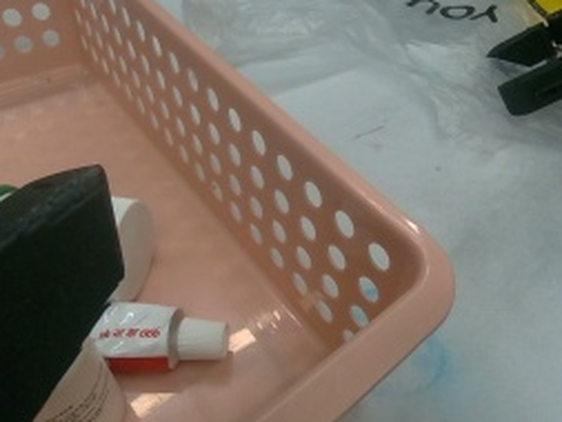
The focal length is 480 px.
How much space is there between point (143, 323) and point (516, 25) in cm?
36.1

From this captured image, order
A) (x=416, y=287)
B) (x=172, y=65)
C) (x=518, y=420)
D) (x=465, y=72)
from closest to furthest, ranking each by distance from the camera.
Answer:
1. (x=416, y=287)
2. (x=518, y=420)
3. (x=172, y=65)
4. (x=465, y=72)

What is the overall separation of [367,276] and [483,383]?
8.1cm

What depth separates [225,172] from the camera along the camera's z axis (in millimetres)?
199

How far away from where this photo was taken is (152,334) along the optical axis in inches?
6.73

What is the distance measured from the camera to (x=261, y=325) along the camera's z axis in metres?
0.195

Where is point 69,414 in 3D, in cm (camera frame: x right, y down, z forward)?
(-5.8, 5.6, 13.9)

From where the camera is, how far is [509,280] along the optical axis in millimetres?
213

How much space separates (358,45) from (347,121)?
0.271 feet

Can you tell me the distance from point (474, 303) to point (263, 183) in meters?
0.108

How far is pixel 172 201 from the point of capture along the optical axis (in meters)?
0.239

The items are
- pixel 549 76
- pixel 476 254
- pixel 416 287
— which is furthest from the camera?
pixel 549 76

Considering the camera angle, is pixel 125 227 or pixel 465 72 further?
pixel 465 72

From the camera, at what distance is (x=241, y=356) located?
186mm

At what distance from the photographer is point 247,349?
0.188 m

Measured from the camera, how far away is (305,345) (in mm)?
189

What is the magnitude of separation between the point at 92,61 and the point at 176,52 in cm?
12.8

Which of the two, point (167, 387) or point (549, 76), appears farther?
point (549, 76)

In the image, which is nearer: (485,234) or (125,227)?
(125,227)

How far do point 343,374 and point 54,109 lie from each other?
250 millimetres

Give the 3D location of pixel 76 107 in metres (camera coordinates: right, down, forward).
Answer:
(-0.115, -0.059, 0.288)

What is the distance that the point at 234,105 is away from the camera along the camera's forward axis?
0.171 m

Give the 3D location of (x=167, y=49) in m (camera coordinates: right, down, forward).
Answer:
(-0.045, -0.065, 0.200)
